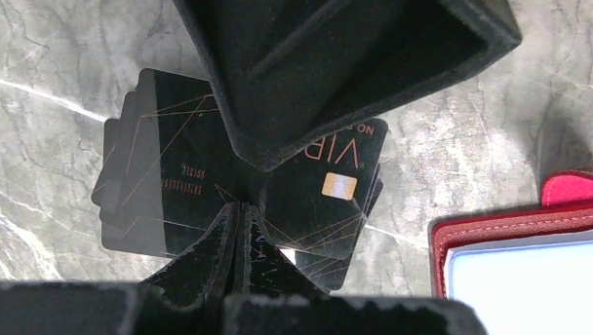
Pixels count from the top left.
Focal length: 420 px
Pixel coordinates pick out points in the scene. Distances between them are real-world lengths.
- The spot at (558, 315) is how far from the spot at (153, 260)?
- That's roughly 15.8 cm.
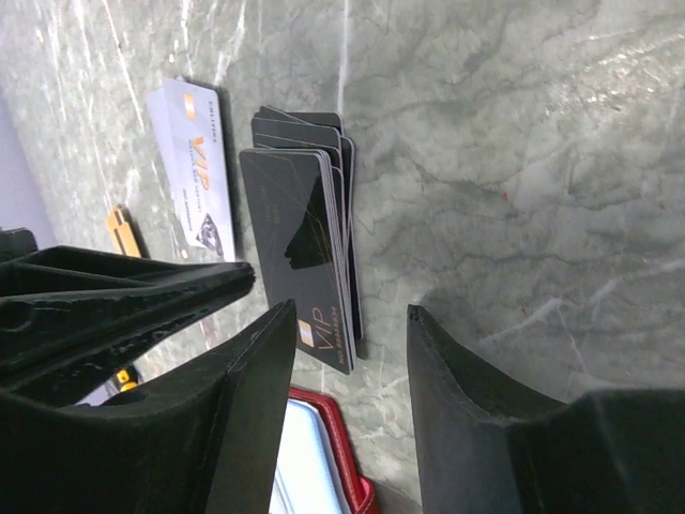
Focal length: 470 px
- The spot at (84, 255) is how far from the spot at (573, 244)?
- That's roughly 17.5 cm.
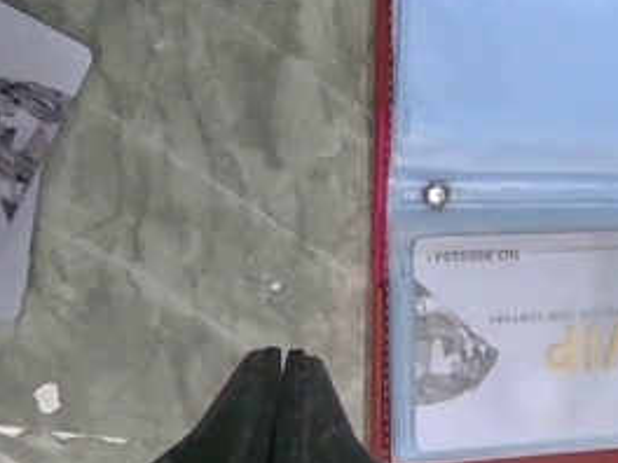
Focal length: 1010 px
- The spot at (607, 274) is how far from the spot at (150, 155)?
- That's roughly 12.1 cm.
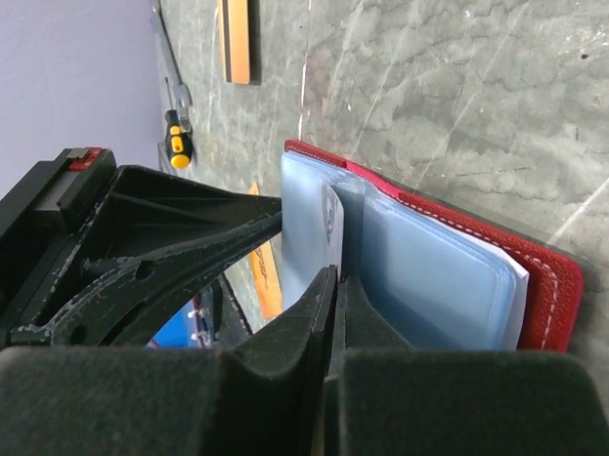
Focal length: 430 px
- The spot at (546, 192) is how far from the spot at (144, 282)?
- That's roughly 14.2 cm.
